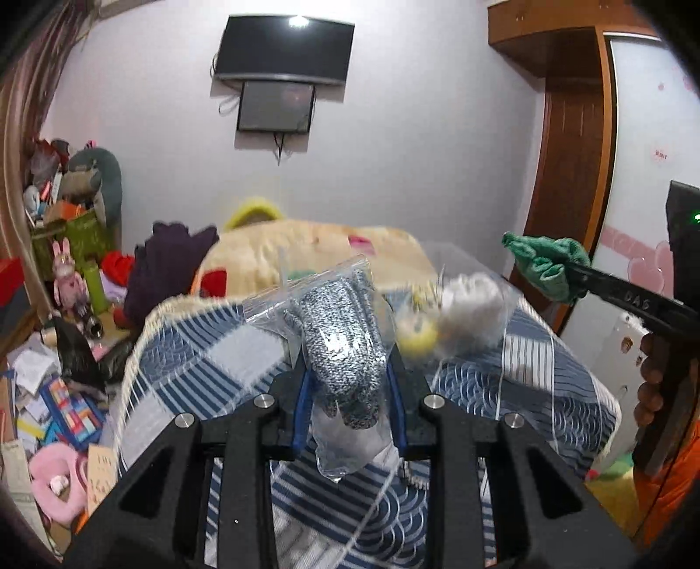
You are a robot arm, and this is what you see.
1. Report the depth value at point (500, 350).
Approximately 28.9 cm.
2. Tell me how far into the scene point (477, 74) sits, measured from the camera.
Point (477, 74) sits about 135.4 cm away.
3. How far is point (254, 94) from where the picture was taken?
Estimated at 108.9 cm.
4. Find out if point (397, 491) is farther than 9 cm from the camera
Yes.
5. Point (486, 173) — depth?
Estimated at 176.0 cm.
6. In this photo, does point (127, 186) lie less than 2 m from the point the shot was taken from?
Yes.
